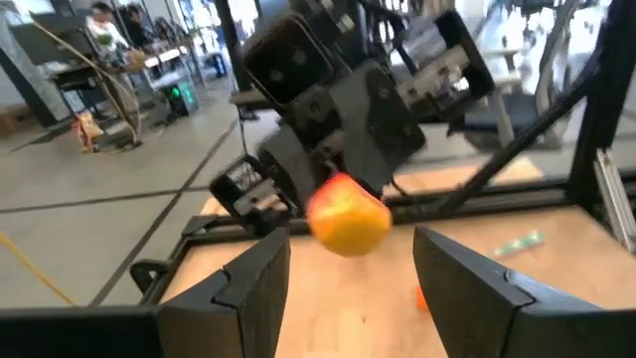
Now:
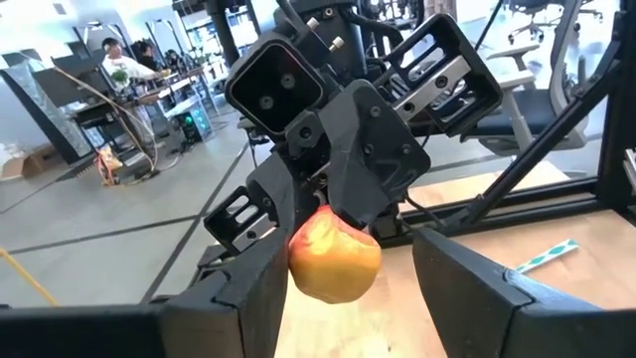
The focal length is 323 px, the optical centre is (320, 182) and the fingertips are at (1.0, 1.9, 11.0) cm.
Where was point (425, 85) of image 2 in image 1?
[427, 72]
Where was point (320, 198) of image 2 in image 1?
[331, 167]
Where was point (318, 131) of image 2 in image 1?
[327, 107]
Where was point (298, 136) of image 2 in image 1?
[308, 110]
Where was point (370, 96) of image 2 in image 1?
[379, 78]
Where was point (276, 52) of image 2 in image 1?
[292, 27]
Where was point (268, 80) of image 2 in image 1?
[281, 54]
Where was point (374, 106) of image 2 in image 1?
[382, 88]
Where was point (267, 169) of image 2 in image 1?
[278, 138]
